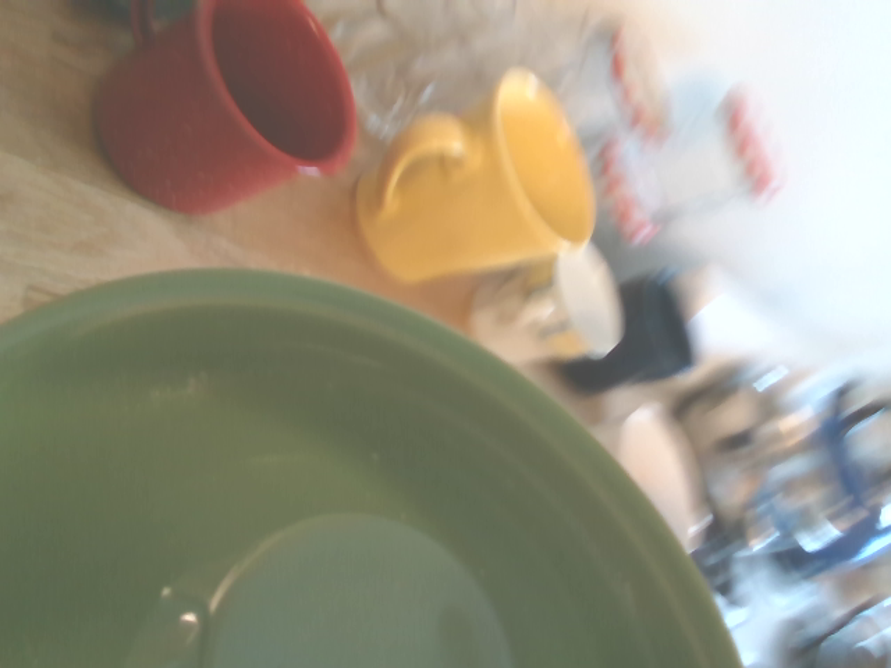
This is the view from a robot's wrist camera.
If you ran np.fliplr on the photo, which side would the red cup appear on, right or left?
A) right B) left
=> A)
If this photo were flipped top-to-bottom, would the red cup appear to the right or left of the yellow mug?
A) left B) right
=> A)
